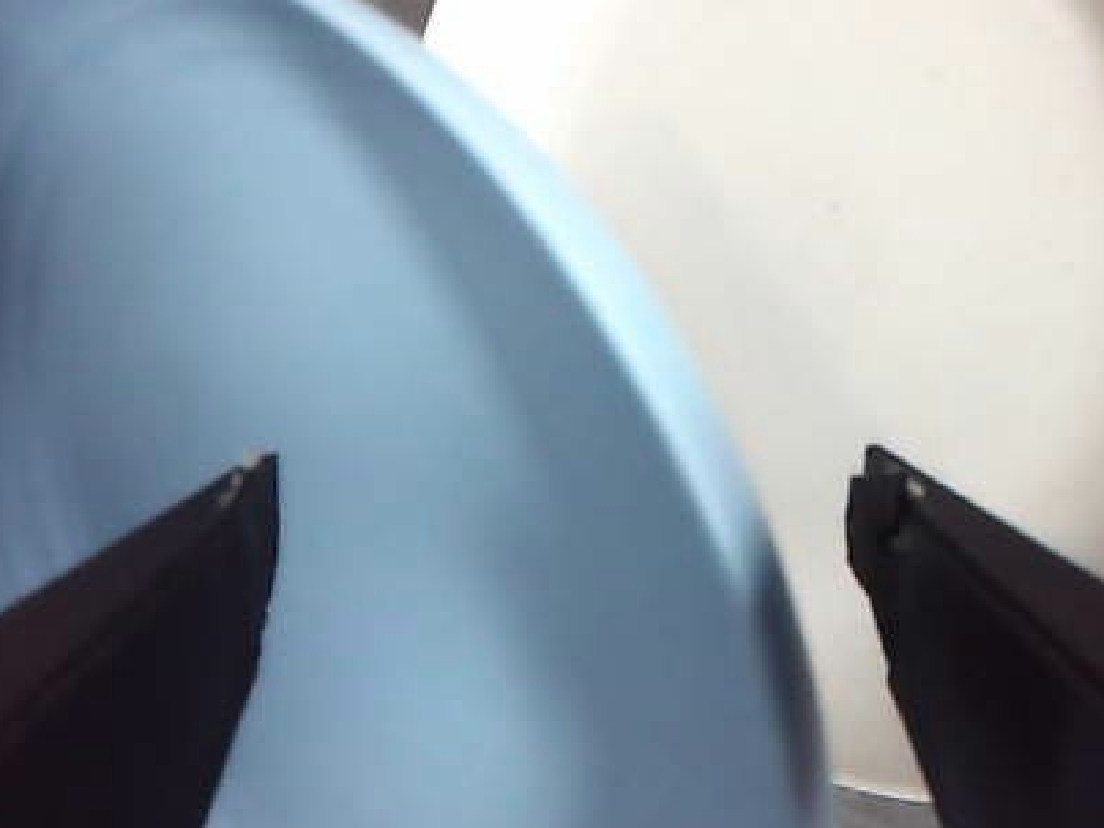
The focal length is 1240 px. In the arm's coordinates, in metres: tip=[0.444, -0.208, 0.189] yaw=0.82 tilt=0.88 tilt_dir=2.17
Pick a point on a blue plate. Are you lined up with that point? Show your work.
Blue plate: at (359, 487)
Where the gripper would land if lowered straight down: (495, 575)
Gap right in the picture ≈ -0.016 m
Gap up in the picture ≈ 0.016 m
Picture right, in the arm's axes = (cos(yaw), sin(yaw)) = (cos(0.82), sin(0.82)) = (0.682, 0.731)
Picture up, in the arm's axes = (-sin(yaw), cos(yaw)) = (-0.731, 0.682)
Move = gap right · picture right + gap up · picture up = -0.016 · (0.682, 0.731) + 0.016 · (-0.731, 0.682) = (-0.023, -0.001) m
New position = tip + move = (0.444, -0.208) + (-0.023, -0.001) = (0.421, -0.209) m
Distance to move = √((-0.023)² + (-0.001)²) = 0.023 m
Lined up (within 0.02 m)? 0.023 ≥ 0.02, so no
